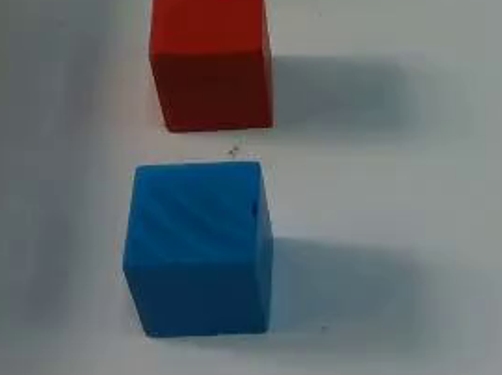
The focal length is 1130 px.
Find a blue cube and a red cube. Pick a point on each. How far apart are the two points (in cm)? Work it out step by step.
Blue cube: at (199, 247), depth ≈ 41.8 cm
Red cube: at (211, 52), depth ≈ 49.1 cm
Offset across the image ≈ 8.1 cm
Depth offset = 49.1 - 41.8 = 7.3 cm
Total distance = √(offset across the image² + depth offset²) = √(8.1² + 7.3²) = 10.9 cm
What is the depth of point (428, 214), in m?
0.492
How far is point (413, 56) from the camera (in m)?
0.560
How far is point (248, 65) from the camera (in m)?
0.497
